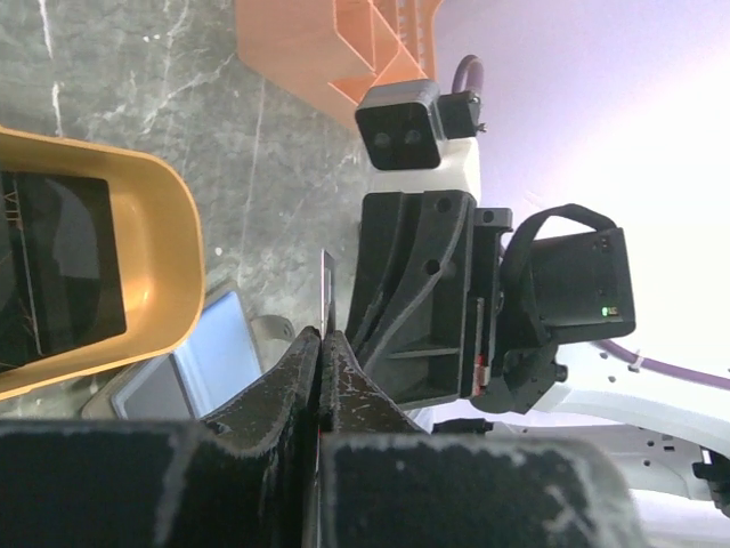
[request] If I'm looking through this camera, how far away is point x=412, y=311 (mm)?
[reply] about 213 mm
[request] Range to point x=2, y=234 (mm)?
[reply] about 188 mm
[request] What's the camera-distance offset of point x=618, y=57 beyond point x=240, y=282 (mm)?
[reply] about 338 mm
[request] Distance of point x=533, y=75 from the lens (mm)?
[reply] about 764 mm
